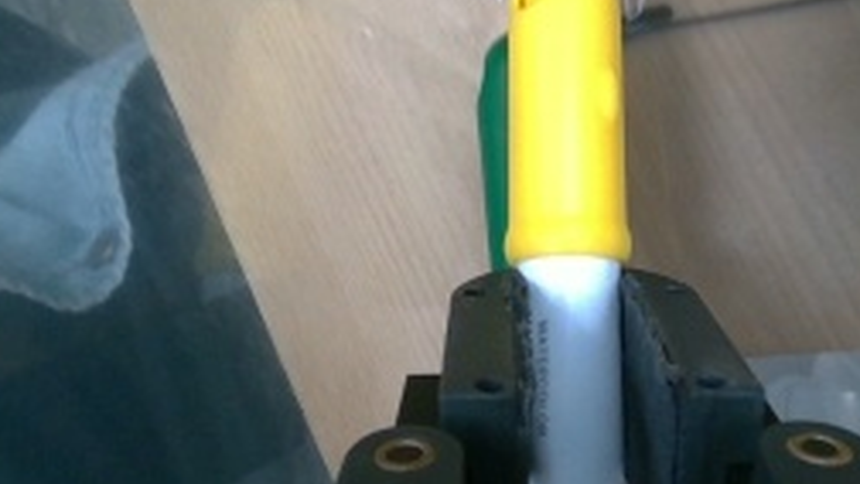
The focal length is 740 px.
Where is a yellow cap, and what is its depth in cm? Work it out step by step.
Pixel: (564, 69)
Edges: (510, 100), (619, 100)
Span in the image = 619 - 510 = 109 px
Real span: about 1.5 cm
Depth = focal length * real span / span in the image = 740 * 1.5 / 109 = 10.2 cm
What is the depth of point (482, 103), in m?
0.143
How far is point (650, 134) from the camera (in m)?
0.137
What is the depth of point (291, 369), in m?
0.166
